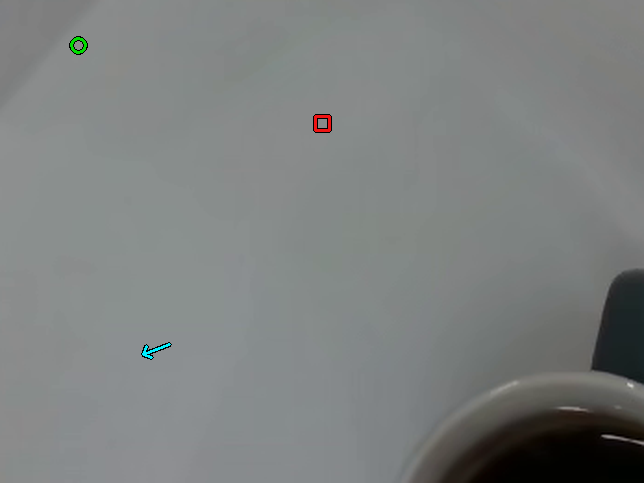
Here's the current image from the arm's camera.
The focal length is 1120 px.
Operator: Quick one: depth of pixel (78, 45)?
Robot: From the lens, pixel (78, 45) is about 43.9 cm away.
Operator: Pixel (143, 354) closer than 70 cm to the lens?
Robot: yes
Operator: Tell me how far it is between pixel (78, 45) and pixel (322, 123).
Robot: Pixel (78, 45) and pixel (322, 123) sit about 11.2 cm from each other.
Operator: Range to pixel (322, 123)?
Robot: Relative to the camera, pixel (322, 123) sits at a depth of 39.0 cm.
